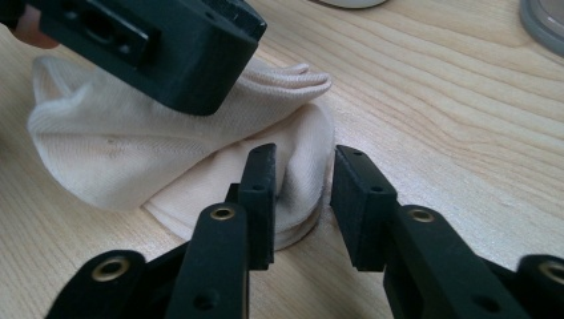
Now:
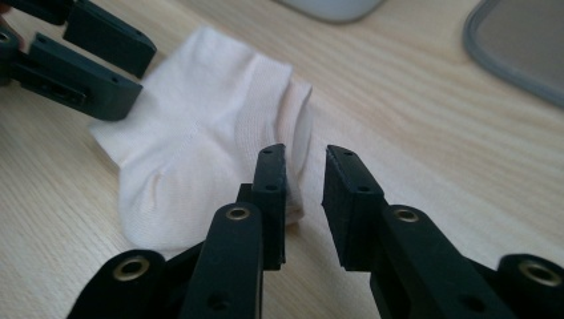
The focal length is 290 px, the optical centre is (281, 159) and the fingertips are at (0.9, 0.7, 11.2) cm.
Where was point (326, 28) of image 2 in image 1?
[345, 16]
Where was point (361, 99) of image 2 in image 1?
[395, 99]
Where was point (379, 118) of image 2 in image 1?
[420, 123]
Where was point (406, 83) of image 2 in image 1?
[450, 75]
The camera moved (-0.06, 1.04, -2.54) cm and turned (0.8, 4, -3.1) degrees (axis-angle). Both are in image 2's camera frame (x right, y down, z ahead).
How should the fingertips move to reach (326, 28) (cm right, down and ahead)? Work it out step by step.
Same point in image 1: (345, 16)
Lens distortion: small
Without the rotation = (345, 16) rotated by (-0.8, -4, 3.1) degrees = (331, 26)
Disparity in x = 331 − 326 = 5 px, too small to triangulate
Depth by eye ≈ 18.6 cm
Right of the camera = (x − centre x) × depth ÷ focal length = (326 − 281) × 18.6 ÷ 290 = 2.9 cm
Down from the camera = (y − centre y) × depth ÷ focal length = (28 − 159) × 18.6 ÷ 290 = -8.4 cm
Offset = (right, down, depth) − fingertips = (2.9, -8.4, 18.6) − (0.9, 0.7, 11.2) = (2.0, -9.1, 7.4) cm
Would the fingertips close on that exact spot? no
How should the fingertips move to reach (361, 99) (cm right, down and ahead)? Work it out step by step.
Same point in image 1: (395, 99)
Lens distortion: small
Without the rotation = (395, 99) rotated by (-0.8, -4, 3.1) degrees = (375, 110)
Disparity in x = 375 − 361 = 14 px
Pixels from centre = 375 − 281 = 94 px
Depth = (focal length × move right − pixels from centre × move ahead) ÷ disparity = (290 × (-0.06) − 94 × (-2.54)) ÷ 14 = (-17.4 − (-238.76)) ÷ 14 = 221.36 ÷ 14 = 15.8 cm
Right of the camera = (x − centre x) × depth ÷ focal length = (361 − 281) × 15.8 ÷ 290 = 4.4 cm
Down from the camera = (y − centre y) × depth ÷ focal length = (99 − 159) × 15.8 ÷ 290 = -3.3 cm
Offset = (right, down, depth) − fingertips = (4.4, -3.3, 15.8) − (0.9, 0.7, 11.2) = (3.5, -4.0, 4.6) cm
Would the fingertips close on that exact spot? no
